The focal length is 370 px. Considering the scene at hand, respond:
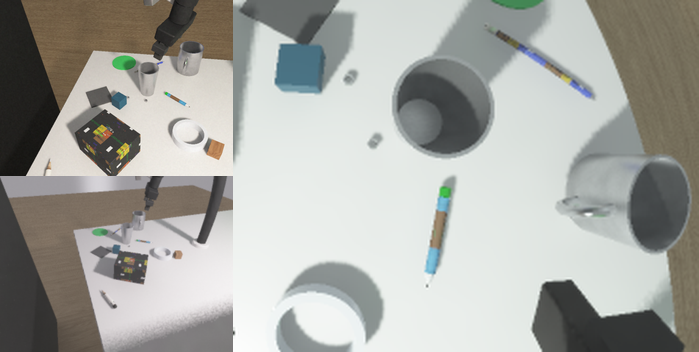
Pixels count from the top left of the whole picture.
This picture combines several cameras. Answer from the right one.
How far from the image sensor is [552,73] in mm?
379

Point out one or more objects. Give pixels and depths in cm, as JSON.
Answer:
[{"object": "pen", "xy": [436, 233], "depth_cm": 34.0}, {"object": "mug", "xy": [613, 189], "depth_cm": 31.1}, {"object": "block", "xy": [300, 69], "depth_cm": 27.7}, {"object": "cup", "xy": [442, 107], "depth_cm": 33.1}]

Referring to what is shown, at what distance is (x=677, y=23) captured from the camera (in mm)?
1615

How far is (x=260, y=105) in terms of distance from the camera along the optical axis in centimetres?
30.1

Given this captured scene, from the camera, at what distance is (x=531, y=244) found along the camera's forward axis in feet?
1.245

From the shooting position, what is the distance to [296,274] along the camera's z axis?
315 millimetres

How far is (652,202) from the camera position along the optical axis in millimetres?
362

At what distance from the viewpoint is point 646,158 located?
0.973 ft

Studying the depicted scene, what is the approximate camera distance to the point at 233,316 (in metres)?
0.297
